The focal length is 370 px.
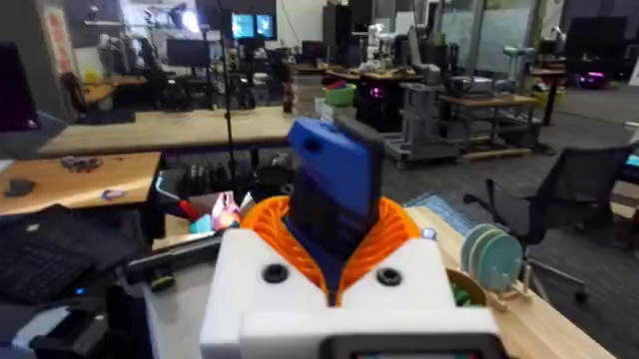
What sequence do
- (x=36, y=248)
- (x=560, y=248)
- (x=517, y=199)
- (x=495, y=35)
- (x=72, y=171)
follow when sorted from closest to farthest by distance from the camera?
(x=36, y=248), (x=72, y=171), (x=517, y=199), (x=560, y=248), (x=495, y=35)

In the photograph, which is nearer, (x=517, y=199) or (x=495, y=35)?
(x=517, y=199)

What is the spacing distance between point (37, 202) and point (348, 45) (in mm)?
4705

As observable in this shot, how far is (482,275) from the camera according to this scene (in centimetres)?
71.8

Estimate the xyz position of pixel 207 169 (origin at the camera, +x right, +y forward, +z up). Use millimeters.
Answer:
(-824, 2579, 38)

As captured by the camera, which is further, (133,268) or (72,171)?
(72,171)

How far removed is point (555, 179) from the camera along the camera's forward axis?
59.85 inches

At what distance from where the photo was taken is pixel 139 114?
8.319 feet

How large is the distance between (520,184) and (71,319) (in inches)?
75.76

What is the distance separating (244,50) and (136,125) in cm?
289.6

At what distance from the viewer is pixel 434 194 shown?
3263mm

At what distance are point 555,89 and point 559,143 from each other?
78.1 cm

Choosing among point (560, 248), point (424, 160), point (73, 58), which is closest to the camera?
point (560, 248)

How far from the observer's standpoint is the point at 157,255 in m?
0.297

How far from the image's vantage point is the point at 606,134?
5548mm

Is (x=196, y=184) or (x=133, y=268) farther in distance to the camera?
(x=196, y=184)

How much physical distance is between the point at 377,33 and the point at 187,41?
7.943ft

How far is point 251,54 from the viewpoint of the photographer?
472.6 centimetres

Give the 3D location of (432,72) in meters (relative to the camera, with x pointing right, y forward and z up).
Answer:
(1.233, 4.137, 1.159)

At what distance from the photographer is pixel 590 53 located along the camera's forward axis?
5123mm

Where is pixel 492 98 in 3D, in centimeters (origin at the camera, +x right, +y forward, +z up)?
(202.0, 437.1, 91.4)

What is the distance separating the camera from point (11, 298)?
0.665m

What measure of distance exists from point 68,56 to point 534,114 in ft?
19.552
